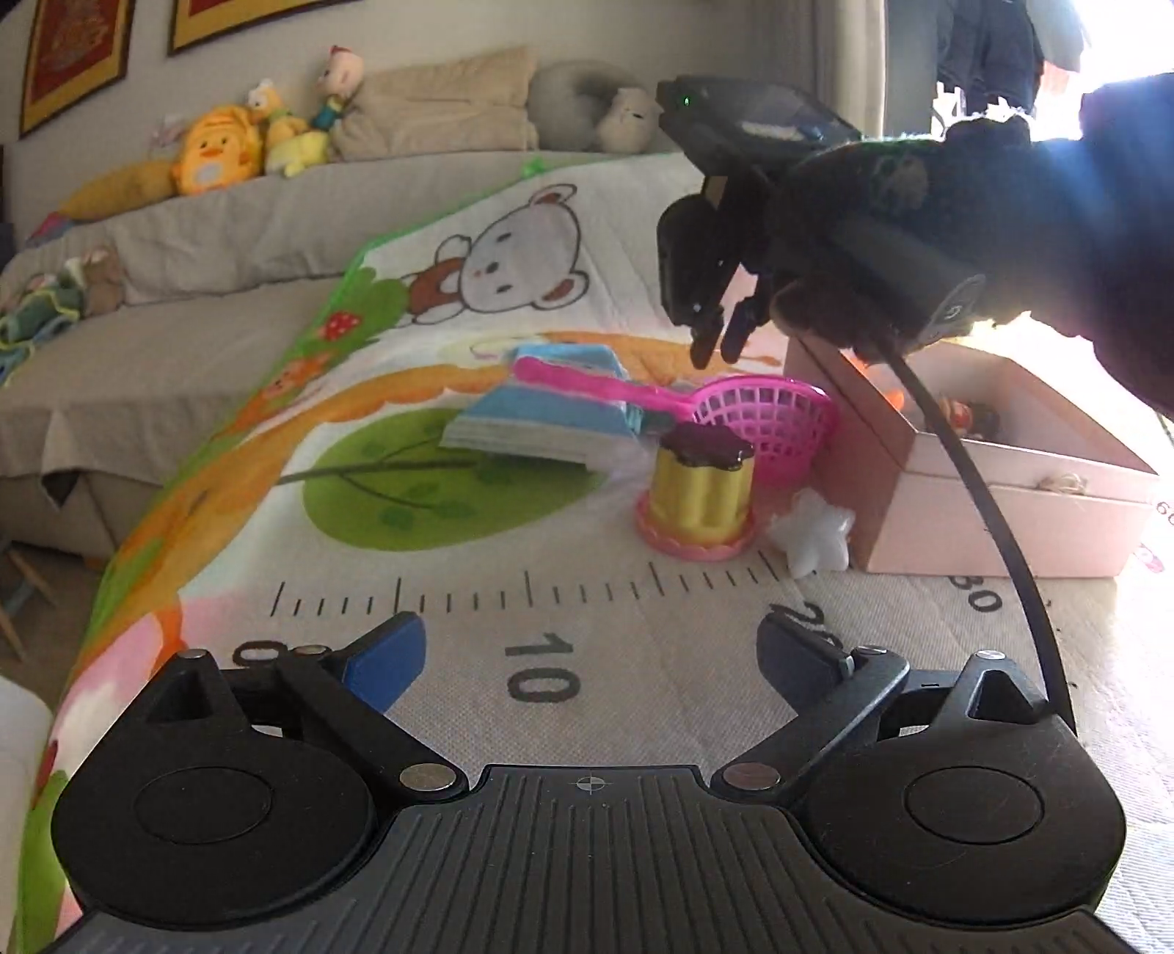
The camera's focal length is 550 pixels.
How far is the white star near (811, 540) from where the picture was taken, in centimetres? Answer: It's about 21.5 cm away.
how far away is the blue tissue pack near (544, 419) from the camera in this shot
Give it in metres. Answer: The depth is 0.266 m.
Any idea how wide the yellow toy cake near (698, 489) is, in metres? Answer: 0.043 m
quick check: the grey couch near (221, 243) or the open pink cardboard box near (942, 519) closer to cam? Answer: It's the open pink cardboard box.
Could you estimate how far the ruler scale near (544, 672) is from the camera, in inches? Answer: Close to 6.8 in.
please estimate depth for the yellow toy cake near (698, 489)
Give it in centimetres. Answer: About 22.1 cm from the camera.
